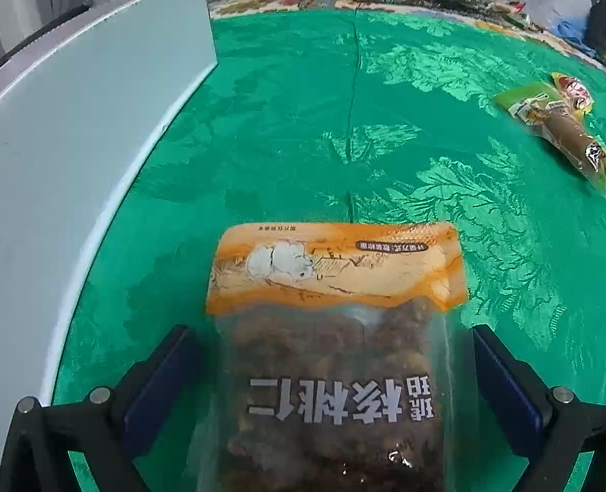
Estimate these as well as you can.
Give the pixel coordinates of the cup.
I can't see the cup here.
